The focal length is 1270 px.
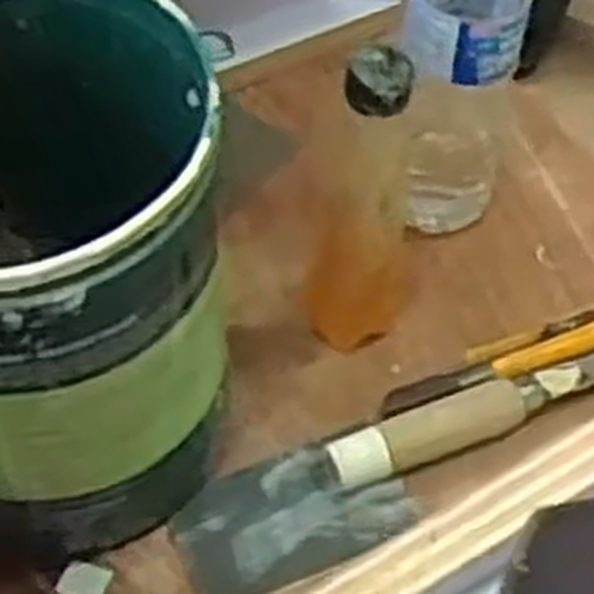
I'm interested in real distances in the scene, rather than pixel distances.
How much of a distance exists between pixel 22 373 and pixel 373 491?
222 mm

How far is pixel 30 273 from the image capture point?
1.446 ft

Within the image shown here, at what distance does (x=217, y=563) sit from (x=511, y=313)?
8.86 inches

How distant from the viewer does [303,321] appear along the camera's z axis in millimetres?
705

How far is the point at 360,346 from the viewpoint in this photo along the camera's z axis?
0.696 metres

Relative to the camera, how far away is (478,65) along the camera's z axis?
0.643 meters

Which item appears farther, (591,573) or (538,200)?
(538,200)

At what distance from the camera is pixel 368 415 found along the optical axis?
673mm

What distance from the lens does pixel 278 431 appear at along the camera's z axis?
66.6 cm

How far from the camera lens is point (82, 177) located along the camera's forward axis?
0.623 metres

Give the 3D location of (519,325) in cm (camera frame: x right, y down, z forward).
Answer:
(12.6, 1.6, 71.5)

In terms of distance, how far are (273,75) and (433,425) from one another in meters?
0.277

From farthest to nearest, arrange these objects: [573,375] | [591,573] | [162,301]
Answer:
[573,375] → [162,301] → [591,573]

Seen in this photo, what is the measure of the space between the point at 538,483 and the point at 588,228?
353 millimetres

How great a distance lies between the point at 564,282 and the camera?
738 mm

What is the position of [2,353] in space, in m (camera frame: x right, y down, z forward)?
(-0.109, 0.021, 0.474)

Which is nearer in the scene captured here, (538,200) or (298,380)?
(298,380)

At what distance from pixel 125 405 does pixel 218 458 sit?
13.6 cm

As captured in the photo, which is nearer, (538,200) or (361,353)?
(361,353)

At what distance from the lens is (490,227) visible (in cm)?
75.4

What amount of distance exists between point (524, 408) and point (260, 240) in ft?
0.605

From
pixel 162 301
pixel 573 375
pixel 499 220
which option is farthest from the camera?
pixel 499 220

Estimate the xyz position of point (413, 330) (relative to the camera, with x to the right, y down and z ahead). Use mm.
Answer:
(65, 19, 707)
